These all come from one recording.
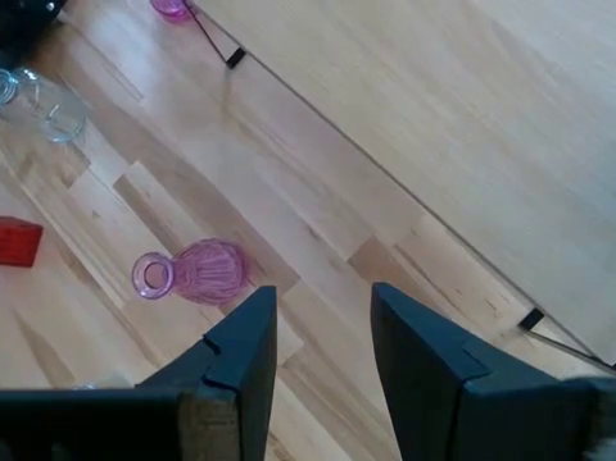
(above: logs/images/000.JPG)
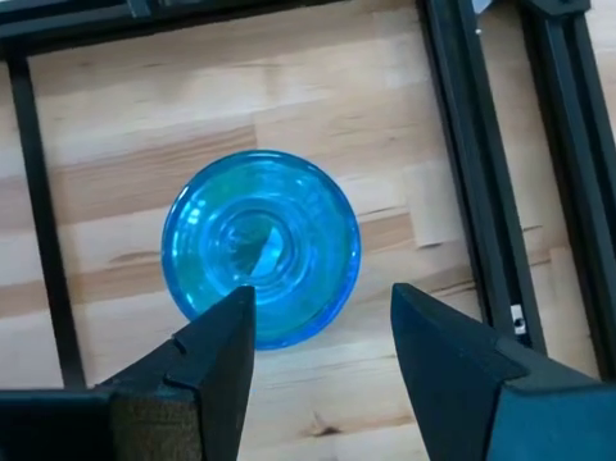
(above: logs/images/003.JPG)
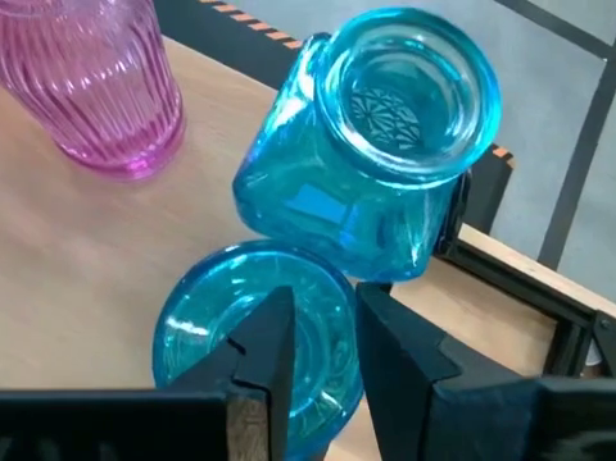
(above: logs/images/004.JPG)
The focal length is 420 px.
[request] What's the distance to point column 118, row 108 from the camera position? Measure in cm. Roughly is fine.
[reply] 15 centimeters.
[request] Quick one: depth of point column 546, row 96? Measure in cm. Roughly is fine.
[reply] 152 centimeters.
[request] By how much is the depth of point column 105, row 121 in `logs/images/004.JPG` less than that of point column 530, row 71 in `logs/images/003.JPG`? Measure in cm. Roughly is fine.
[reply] 8 centimeters.
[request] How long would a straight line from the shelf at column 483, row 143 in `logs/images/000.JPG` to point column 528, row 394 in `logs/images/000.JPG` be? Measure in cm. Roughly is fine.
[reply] 25 centimeters.
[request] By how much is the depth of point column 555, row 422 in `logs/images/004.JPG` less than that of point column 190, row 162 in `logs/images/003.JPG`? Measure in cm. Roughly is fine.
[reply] 18 centimeters.
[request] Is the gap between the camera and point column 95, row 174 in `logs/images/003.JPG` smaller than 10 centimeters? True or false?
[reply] False.
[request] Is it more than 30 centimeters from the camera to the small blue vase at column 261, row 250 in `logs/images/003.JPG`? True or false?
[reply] False.
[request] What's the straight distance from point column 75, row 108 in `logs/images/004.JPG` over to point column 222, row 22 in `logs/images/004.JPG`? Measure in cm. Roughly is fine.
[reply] 133 centimeters.
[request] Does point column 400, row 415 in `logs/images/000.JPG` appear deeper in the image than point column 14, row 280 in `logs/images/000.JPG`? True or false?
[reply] False.
